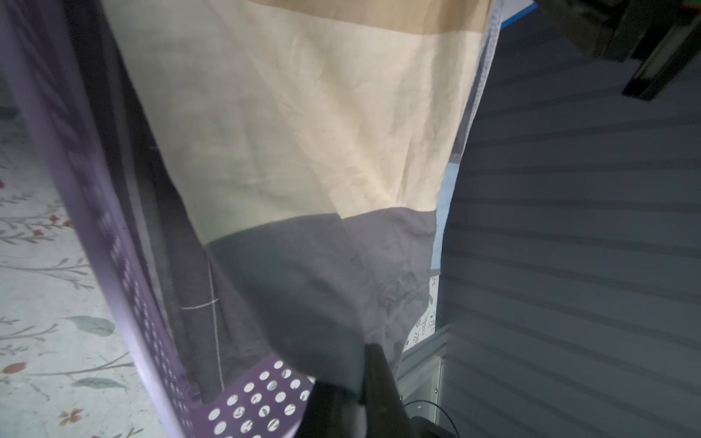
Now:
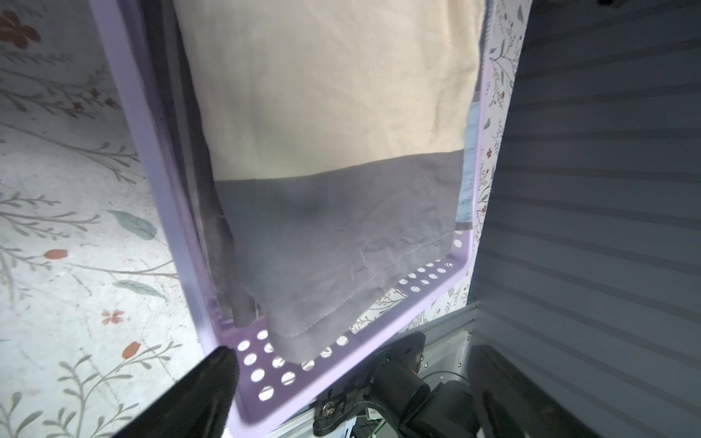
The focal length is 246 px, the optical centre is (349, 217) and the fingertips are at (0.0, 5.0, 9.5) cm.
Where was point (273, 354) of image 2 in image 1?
[242, 419]
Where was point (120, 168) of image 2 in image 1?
[78, 277]
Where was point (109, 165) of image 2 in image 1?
[68, 277]
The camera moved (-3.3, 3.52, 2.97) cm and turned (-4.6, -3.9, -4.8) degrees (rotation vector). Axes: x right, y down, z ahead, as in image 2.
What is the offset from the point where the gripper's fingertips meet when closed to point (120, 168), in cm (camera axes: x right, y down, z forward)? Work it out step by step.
Same point in image 1: (78, 277)
Lens distortion: small, but non-square pixels can throw off triangulation
Depth by eye ~ 14.1 cm
Right of the camera = (x - centre x) * depth / focal length = (120 - 349) * 14.1 / 246 = -13.1 cm
Down from the camera = (y - centre y) * depth / focal length = (168 - 217) * 14.1 / 246 = -2.8 cm
Offset = (right, down, depth) - fingertips = (-13.1, -2.8, 14.1) - (0.0, 5.0, 9.5) = (-13.1, -7.8, 4.6) cm
If I closed now, would that point be between the fingertips? no
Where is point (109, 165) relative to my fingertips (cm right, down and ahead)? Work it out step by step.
Same point in image 1: (68, 277)
Lens distortion: small, but non-square pixels can throw off triangulation
Depth by eye ~ 13.8 cm
Right of the camera = (x - centre x) * depth / focal length = (109 - 349) * 13.8 / 246 = -13.5 cm
Down from the camera = (y - centre y) * depth / focal length = (165 - 217) * 13.8 / 246 = -2.9 cm
Offset = (right, down, depth) - fingertips = (-13.5, -2.9, 13.8) - (0.0, 5.0, 9.5) = (-13.5, -7.9, 4.3) cm
If I closed now, would that point be between the fingertips? no
